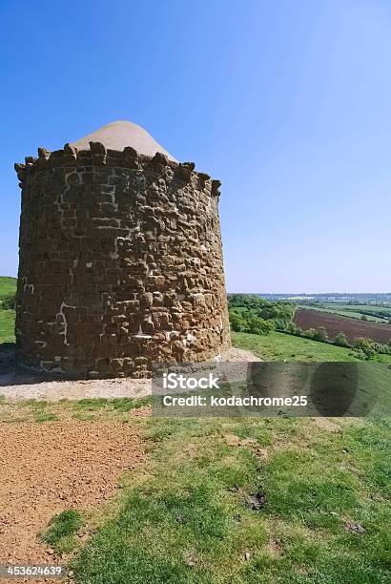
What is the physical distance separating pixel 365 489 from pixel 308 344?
15544 millimetres

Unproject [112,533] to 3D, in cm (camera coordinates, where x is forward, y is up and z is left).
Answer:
(409, -263, 91)

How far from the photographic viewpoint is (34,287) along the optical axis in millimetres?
10789

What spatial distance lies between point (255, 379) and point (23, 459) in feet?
21.0

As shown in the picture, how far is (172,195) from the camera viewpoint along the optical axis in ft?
36.5

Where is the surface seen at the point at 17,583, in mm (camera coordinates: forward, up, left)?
(3594, -2784, 1699)

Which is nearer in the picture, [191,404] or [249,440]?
[249,440]

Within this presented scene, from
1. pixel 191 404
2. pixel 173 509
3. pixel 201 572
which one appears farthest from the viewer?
pixel 191 404

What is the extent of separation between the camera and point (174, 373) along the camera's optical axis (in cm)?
1057

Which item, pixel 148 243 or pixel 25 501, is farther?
pixel 148 243

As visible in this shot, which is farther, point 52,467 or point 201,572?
point 52,467

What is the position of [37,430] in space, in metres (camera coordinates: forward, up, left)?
(6.73, -2.48, 2.82)

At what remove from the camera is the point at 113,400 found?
27.8 ft

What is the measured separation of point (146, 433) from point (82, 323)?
14.1 ft

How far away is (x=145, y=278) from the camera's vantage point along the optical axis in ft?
34.0

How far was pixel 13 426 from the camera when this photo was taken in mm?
6949

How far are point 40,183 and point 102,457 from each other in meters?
8.38

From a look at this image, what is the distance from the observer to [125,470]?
5.46 meters

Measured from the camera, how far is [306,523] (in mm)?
4453

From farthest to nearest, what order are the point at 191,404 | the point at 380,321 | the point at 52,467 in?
the point at 380,321
the point at 191,404
the point at 52,467

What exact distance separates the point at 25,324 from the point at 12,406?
11.9ft

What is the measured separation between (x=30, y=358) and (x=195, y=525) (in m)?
8.00

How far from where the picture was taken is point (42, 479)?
5.21 metres
